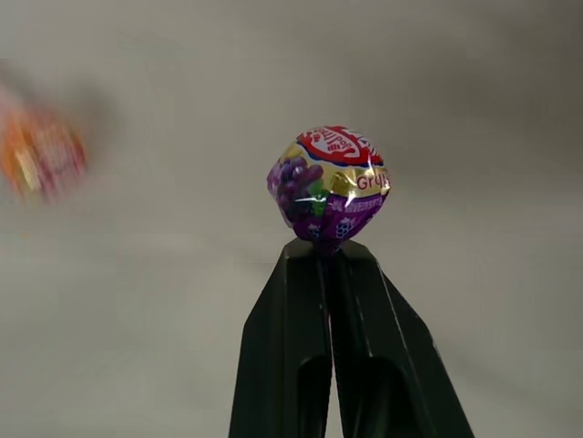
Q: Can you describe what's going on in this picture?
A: A pair of black gripper fingers reaches up from the bottom edge, with a wrapped candy in shiny purple, gold and red at their tips. A second, blurry item in orange and pink sits off to the left. The background is a plain, pale grey surface with soft shadows.
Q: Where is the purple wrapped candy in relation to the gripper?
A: It is right at the tips of the black gripper fingers.
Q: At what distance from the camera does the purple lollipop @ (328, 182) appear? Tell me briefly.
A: Depth: 75 millimeters.
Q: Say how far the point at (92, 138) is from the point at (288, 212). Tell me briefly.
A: Roughly 143 millimeters.
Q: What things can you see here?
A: I can see a purple wrapped candy, a blurry orange and pink wrapped item, black gripper fingers and a plain greyish surface.
